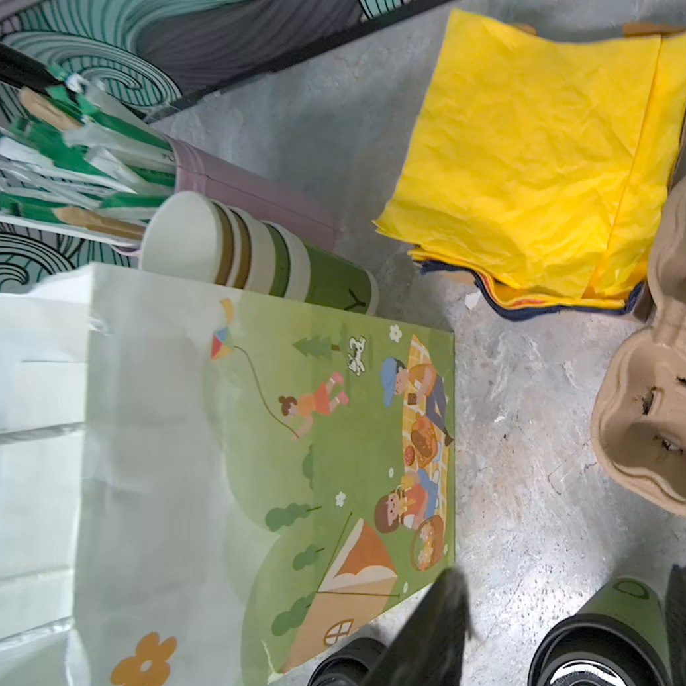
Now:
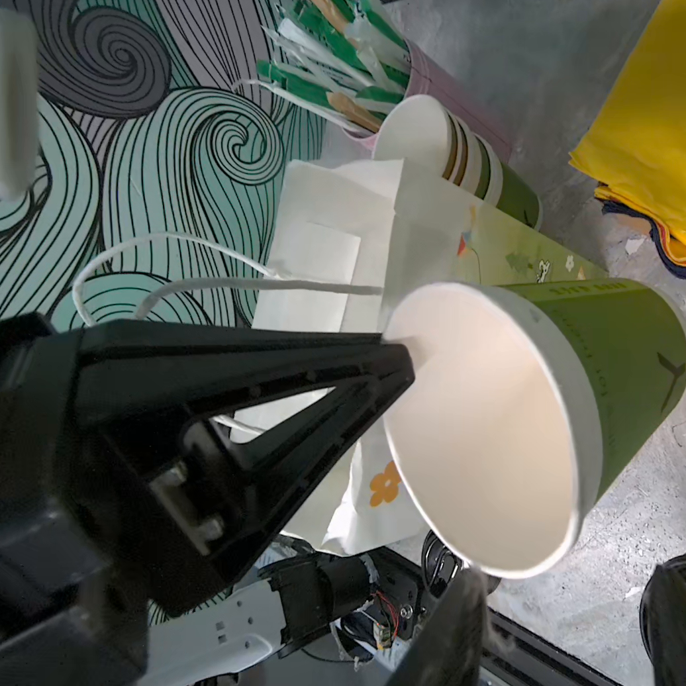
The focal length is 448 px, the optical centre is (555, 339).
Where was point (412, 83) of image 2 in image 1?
[181, 183]
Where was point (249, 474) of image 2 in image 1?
moved
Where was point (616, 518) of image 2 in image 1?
[513, 594]
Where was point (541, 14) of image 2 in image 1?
[342, 96]
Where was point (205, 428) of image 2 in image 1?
moved
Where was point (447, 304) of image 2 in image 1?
moved
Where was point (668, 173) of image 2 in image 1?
[481, 221]
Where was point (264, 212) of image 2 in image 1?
hidden
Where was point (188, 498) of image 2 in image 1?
moved
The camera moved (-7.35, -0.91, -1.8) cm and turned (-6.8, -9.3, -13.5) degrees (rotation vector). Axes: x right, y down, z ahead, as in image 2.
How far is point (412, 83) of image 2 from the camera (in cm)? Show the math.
In image 1: (181, 183)
Lens distortion: small, but non-square pixels can throw off triangulation
Depth by eye ~ 40.1 cm
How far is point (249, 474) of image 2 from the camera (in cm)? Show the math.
In image 1: it moved, so can't triangulate
Depth by eye ~ 13.4 cm
